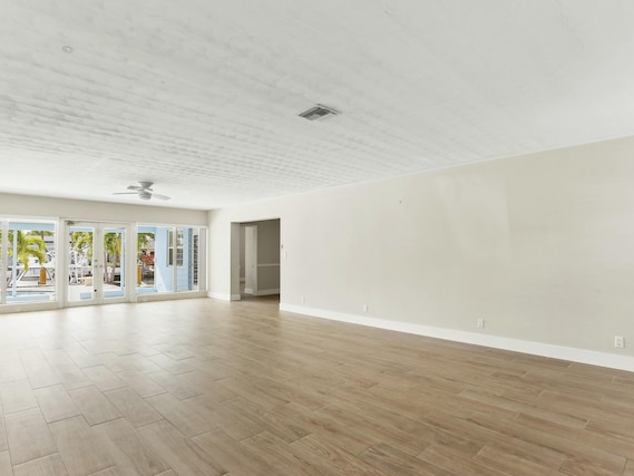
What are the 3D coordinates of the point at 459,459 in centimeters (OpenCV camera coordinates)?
(90, 141, 233)

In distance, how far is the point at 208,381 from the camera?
371cm

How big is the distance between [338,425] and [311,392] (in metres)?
0.68

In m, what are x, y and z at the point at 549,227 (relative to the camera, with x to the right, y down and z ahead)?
(2.94, -0.13, 4.66)

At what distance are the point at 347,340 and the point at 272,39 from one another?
435 centimetres

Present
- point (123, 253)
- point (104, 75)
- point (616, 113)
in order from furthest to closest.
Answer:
point (123, 253) → point (616, 113) → point (104, 75)

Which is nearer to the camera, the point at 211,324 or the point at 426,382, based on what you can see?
the point at 426,382

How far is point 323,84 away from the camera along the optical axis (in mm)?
2826

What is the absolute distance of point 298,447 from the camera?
246cm

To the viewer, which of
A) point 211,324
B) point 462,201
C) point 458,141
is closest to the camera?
point 458,141

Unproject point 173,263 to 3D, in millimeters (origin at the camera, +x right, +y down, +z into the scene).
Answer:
(-4226, 753, 10655)

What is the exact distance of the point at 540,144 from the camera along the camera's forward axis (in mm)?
4473

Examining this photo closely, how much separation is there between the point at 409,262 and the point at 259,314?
349 cm

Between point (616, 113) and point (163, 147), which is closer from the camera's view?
point (616, 113)

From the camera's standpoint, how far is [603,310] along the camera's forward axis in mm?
4265

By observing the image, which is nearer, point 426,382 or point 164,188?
point 426,382

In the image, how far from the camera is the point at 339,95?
3.03m

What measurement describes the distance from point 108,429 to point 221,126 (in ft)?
9.30

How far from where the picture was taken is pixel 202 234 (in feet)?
36.4

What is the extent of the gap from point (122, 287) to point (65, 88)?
7.98 m

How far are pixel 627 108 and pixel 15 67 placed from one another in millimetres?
5028

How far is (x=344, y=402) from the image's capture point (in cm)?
320

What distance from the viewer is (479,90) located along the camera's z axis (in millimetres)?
2988
